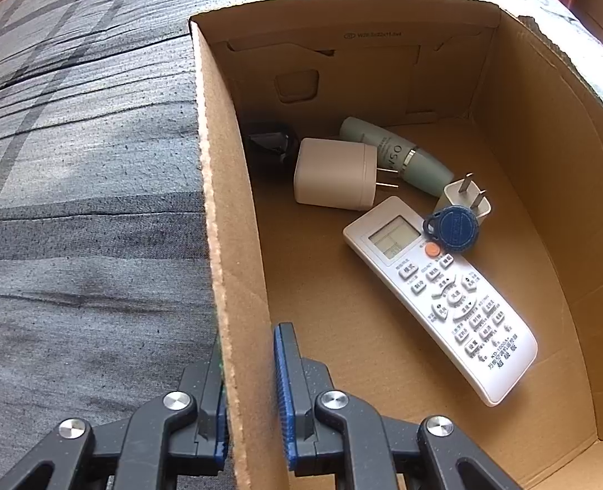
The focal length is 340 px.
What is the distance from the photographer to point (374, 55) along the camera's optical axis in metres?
0.201

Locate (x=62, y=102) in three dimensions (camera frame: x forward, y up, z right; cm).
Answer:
(29.5, 16.6, -26.4)

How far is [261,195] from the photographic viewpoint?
22.5cm

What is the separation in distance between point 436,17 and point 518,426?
0.258 m

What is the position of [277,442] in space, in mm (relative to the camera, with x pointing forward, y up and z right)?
(94, -61, -6)

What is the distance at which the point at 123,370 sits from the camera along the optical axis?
169 millimetres

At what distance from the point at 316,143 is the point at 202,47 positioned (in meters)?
0.096

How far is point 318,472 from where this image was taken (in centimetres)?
6.8

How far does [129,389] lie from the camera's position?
16.4cm

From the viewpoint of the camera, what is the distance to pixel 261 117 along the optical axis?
0.225 meters

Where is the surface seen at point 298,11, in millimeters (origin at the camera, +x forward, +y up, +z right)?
(165, 133, 3)

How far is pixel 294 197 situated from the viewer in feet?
0.736

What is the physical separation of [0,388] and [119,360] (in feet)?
0.339

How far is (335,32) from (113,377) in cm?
24.5

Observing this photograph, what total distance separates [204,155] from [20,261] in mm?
216

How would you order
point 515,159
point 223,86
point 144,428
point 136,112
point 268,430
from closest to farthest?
1. point 144,428
2. point 268,430
3. point 223,86
4. point 515,159
5. point 136,112

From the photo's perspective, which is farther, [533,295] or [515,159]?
[515,159]

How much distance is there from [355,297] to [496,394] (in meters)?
0.098

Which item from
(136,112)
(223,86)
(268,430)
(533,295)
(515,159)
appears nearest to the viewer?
(268,430)

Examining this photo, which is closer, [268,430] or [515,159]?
[268,430]

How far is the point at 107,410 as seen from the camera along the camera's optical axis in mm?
157

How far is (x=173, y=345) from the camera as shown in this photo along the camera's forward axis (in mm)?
178
